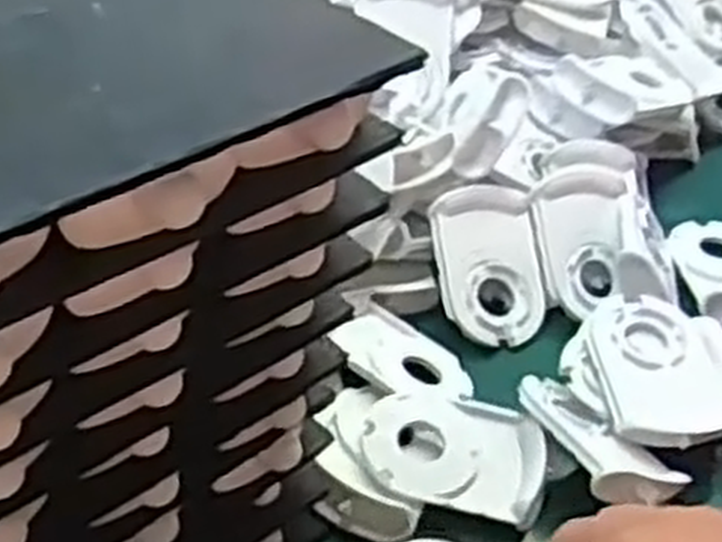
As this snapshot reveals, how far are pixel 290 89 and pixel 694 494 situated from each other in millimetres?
321

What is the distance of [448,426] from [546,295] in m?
0.12

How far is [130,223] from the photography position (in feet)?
1.03

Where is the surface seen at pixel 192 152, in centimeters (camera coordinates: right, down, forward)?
(-4.4, -3.1, 30.5)

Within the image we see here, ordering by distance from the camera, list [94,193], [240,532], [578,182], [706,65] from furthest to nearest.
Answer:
[706,65], [578,182], [240,532], [94,193]

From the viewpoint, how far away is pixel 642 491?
0.53 m

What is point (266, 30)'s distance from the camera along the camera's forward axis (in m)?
0.36

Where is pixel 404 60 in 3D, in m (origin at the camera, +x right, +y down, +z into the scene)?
(0.013, -0.063, 0.359)

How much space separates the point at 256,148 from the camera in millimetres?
349

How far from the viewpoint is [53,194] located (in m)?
0.28

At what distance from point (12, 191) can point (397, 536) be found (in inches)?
11.36

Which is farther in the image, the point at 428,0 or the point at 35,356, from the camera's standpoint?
the point at 428,0

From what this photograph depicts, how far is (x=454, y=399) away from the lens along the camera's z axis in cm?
57.4

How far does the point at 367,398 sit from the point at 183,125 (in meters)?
0.28

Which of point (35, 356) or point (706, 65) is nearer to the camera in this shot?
point (35, 356)

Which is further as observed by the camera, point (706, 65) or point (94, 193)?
point (706, 65)

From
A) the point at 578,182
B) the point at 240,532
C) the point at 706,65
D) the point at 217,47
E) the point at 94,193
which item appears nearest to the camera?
the point at 94,193

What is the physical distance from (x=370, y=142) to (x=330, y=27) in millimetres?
38

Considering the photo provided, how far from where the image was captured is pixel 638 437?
1.855ft

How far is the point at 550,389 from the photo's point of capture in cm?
58.3

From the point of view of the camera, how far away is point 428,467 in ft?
1.76

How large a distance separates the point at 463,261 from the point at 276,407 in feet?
0.71

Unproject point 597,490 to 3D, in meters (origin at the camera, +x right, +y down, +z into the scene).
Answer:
(0.102, 0.095, 0.518)
